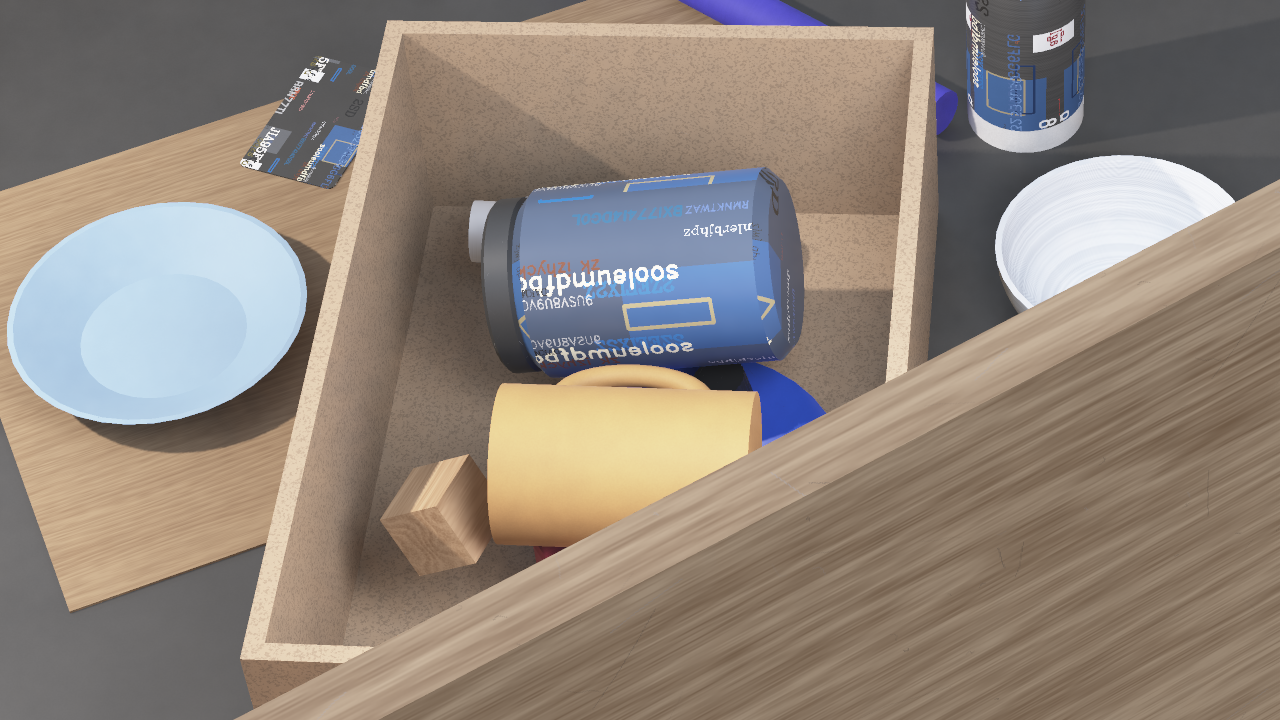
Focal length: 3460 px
Comparing the card seen at (315, 125) with the spot at pixel (646, 257), the object at greater depth is the card seen at (315, 125).
Relative to the camera, the jar seen at (644, 273) sits at a depth of 1.54 m.
Relative to the camera, the spot at pixel (517, 128) sits at a depth of 1.68 m.
The mug seen at (606, 448) sits 1.46 m from the camera.
The 3D distance between the jar seen at (644, 273) and the mug seen at (606, 448) comes to 0.11 m.
The spot at pixel (8, 103) sits 1.81 m from the camera.
From the card seen at (315, 125) to the plate seen at (156, 313) it is 0.15 m.
